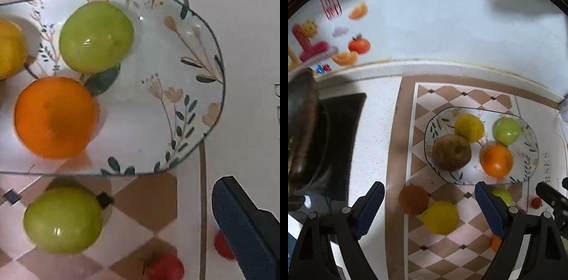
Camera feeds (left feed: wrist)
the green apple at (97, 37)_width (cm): 6.0
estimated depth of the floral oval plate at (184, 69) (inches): 9.8
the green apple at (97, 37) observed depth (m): 0.219
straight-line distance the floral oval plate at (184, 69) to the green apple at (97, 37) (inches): 3.2
